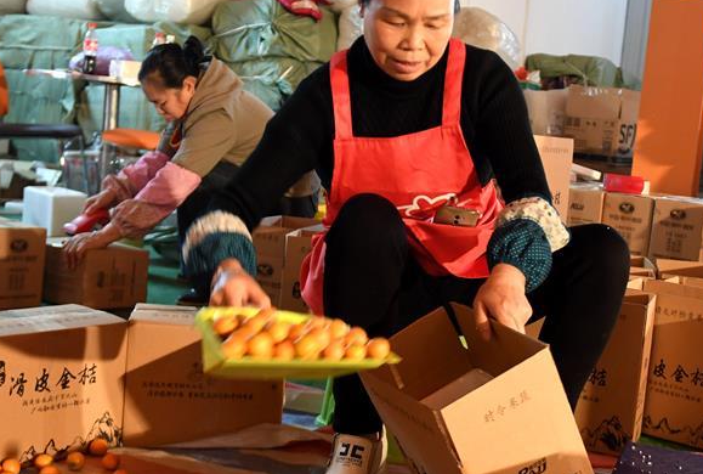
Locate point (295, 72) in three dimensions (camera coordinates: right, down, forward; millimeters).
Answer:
(-314, -923, 5566)

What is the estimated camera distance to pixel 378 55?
1646 millimetres

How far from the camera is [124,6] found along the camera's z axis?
6575 mm

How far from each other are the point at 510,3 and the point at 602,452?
4.85 metres

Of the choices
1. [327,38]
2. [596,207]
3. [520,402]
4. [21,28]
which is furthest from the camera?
[21,28]

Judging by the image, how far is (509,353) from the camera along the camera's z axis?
4.71 feet

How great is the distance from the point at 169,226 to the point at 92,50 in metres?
1.18

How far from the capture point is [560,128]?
3781 millimetres

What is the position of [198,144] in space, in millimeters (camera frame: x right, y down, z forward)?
(-483, -293, 3114)

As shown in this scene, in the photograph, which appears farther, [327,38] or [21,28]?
[21,28]

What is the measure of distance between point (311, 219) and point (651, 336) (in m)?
1.27

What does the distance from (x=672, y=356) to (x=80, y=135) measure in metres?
4.36

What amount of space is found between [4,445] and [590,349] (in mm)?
1080

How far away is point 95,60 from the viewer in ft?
16.7

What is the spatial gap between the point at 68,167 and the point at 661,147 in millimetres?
3071

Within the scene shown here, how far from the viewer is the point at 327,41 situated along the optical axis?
5684 mm

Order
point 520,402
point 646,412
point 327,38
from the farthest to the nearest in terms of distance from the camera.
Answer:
point 327,38, point 646,412, point 520,402

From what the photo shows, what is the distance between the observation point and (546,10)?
23.1 ft

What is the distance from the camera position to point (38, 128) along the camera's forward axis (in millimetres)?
5723

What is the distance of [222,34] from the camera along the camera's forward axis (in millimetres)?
6038

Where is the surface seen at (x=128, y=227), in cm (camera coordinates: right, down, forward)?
(-71, -3, 314)

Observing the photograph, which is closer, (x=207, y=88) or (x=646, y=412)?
(x=646, y=412)

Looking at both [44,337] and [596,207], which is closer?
[44,337]
